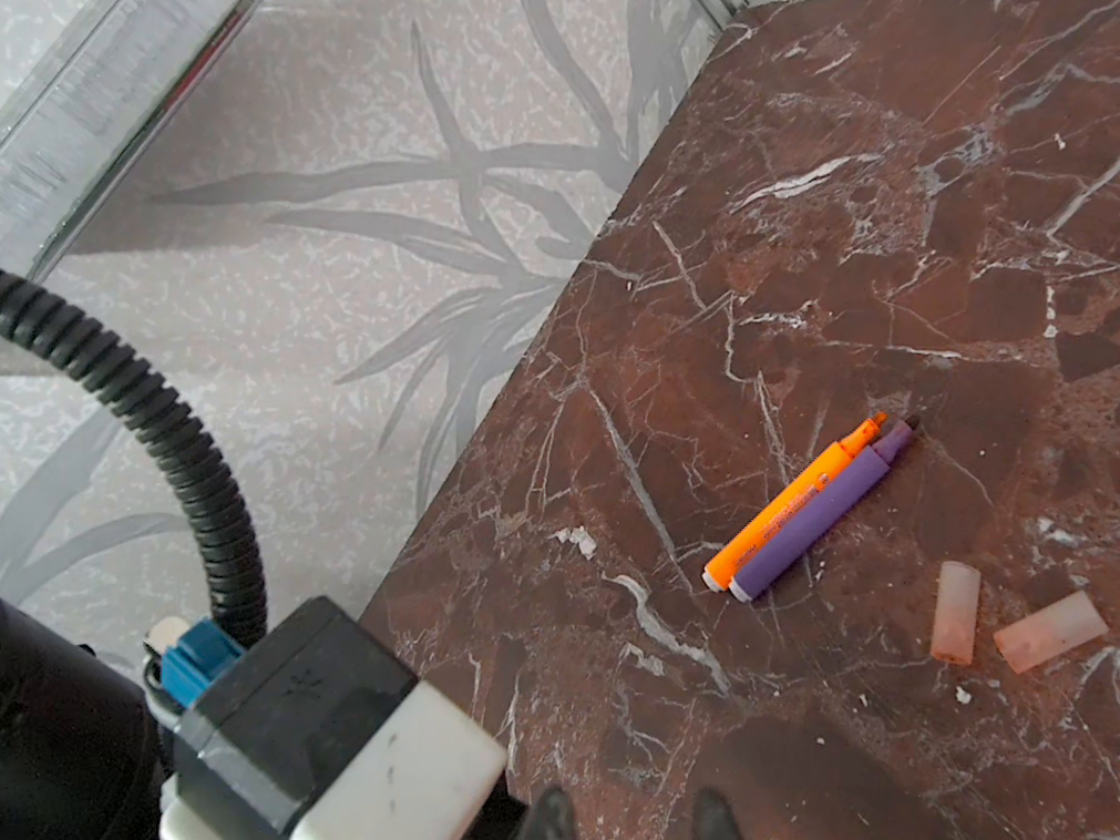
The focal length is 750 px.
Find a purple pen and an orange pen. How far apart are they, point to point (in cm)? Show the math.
Purple pen: pixel (814, 519), depth ≈ 37.5 cm
Orange pen: pixel (859, 440), depth ≈ 37.9 cm
Difference across the image ≈ 4.4 cm
Depth difference = 37.9 − 37.5 = 0.4 cm
Straight-line distance = √(difference across the image² + depth difference²) = √(4.4² + 0.4²) = 4.4 cm
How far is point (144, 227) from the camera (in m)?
0.58
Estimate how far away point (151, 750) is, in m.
0.19
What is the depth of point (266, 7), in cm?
59.1
